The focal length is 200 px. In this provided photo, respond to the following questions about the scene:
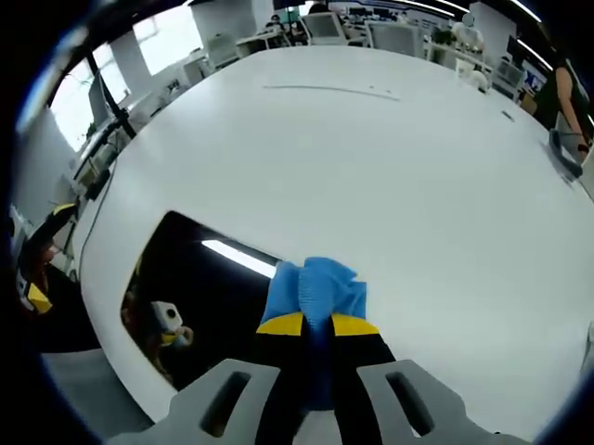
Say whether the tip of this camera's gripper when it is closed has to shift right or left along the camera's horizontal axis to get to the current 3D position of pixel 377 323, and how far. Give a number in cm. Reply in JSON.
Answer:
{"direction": "right", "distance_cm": 3.8}

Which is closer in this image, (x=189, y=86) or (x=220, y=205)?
(x=220, y=205)

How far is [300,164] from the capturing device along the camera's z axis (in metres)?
0.205

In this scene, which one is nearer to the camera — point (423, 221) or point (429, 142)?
point (423, 221)

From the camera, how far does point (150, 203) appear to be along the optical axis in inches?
8.43

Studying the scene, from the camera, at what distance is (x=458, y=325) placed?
108 millimetres

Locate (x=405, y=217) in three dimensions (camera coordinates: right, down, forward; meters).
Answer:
(0.086, -0.008, 0.161)

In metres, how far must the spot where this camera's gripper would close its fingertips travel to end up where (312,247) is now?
0.049

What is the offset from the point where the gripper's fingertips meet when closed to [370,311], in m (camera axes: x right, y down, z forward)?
(0.033, 0.006, 0.000)

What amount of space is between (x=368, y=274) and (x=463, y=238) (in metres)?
0.104

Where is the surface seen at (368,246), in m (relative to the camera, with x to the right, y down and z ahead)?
(0.048, 0.016, 0.152)

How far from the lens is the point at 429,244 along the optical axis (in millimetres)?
145

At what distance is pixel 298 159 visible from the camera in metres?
0.209

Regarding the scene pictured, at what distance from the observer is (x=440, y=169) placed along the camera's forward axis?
184 mm

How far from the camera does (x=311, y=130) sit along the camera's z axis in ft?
0.773

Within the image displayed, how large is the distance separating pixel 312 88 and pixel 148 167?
352mm

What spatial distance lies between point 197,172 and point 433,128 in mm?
346

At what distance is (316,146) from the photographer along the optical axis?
21.8cm

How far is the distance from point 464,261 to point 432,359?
3.48 inches

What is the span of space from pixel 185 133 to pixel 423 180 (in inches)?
16.06

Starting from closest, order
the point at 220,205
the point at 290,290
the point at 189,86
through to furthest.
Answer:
the point at 290,290 → the point at 220,205 → the point at 189,86

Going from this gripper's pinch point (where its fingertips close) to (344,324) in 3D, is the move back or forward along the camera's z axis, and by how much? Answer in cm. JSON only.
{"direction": "back", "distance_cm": 3.6}

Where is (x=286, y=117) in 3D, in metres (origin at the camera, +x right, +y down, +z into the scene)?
(-0.034, -0.165, 0.261)

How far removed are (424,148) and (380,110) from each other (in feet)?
0.334

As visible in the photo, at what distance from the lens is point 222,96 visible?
1.206 ft

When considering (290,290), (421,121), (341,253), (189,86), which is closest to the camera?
(290,290)
